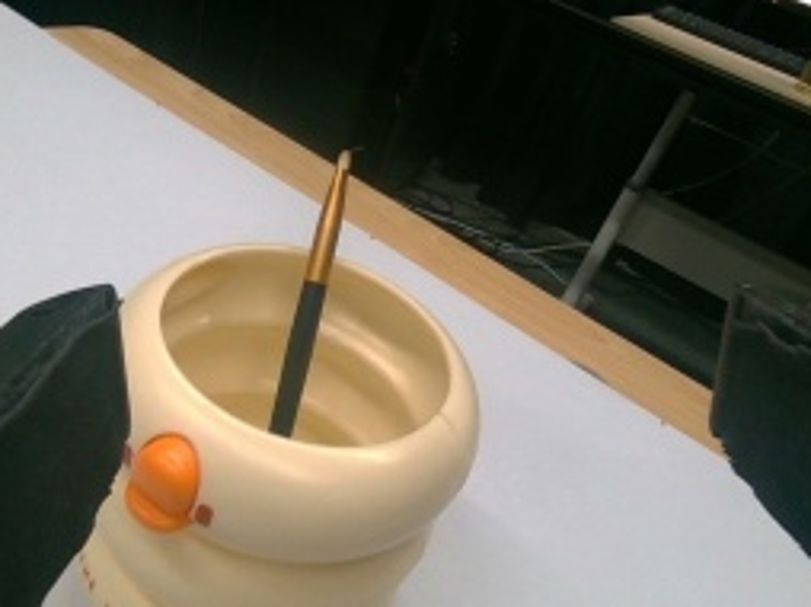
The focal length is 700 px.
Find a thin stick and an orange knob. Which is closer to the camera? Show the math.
Thin stick: at (304, 333), depth ≈ 20.8 cm
Orange knob: at (161, 480), depth ≈ 14.6 cm
Depths: 14.6 < 20.8
Answer: orange knob
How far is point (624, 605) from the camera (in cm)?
26.8
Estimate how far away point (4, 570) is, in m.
0.064
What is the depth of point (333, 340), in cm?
23.6
